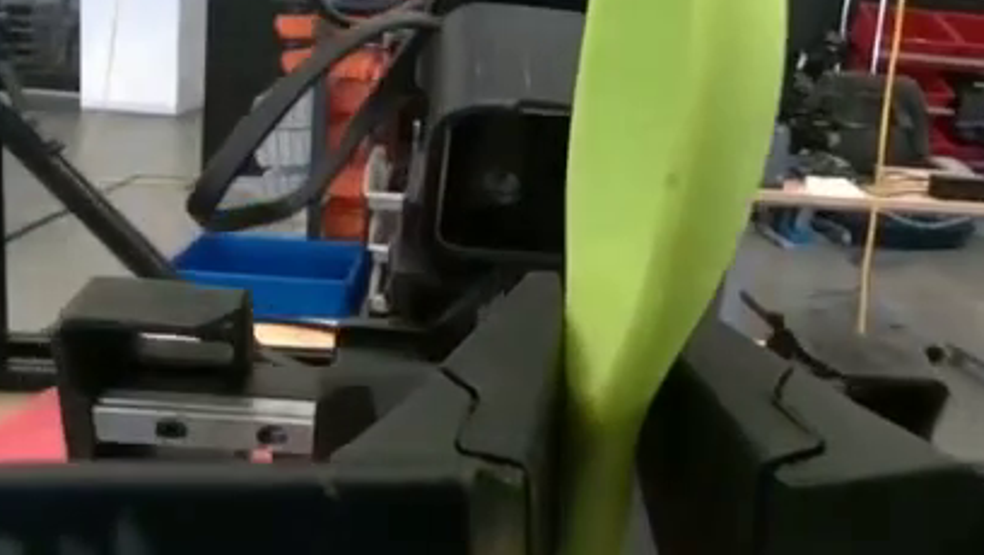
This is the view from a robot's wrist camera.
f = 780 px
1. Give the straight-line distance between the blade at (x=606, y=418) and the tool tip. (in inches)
1.3
